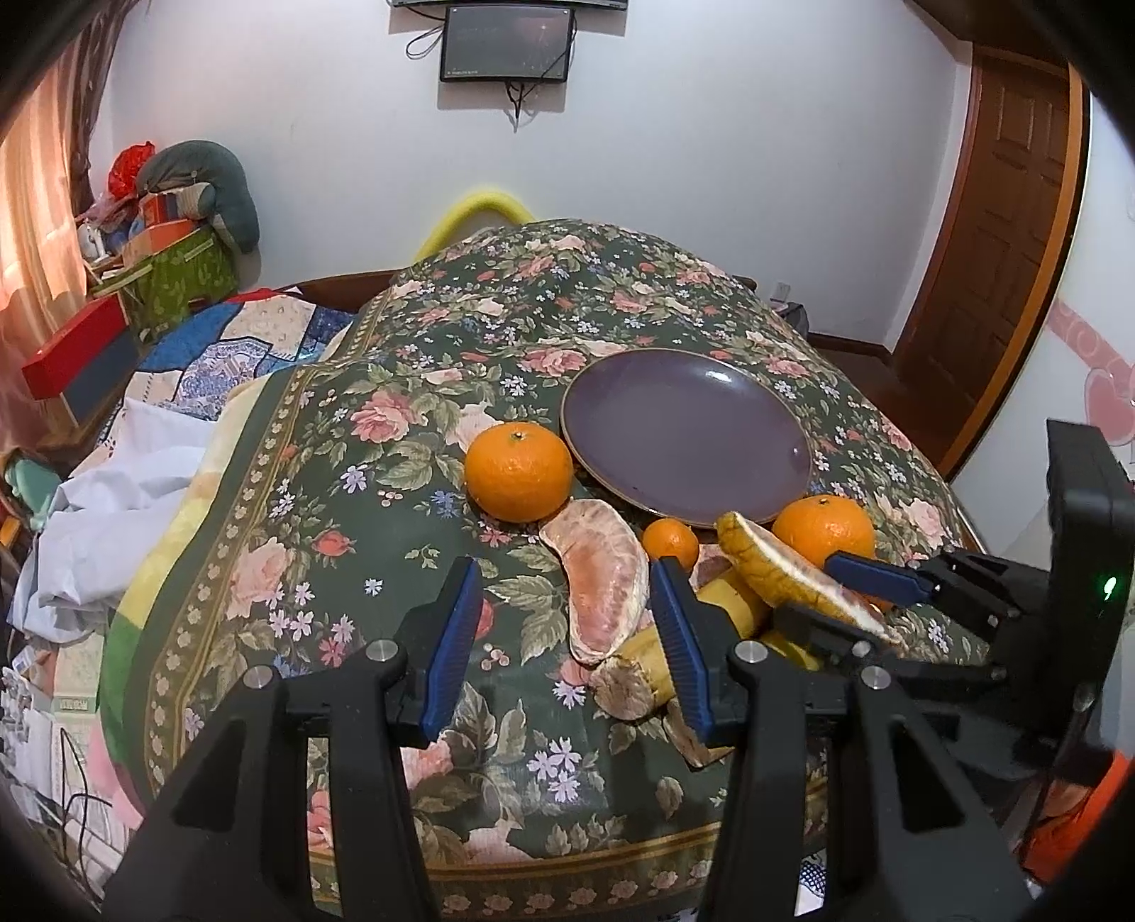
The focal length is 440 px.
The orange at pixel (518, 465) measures 6.1 cm across.
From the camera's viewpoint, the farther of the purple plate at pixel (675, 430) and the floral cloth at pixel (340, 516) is the purple plate.
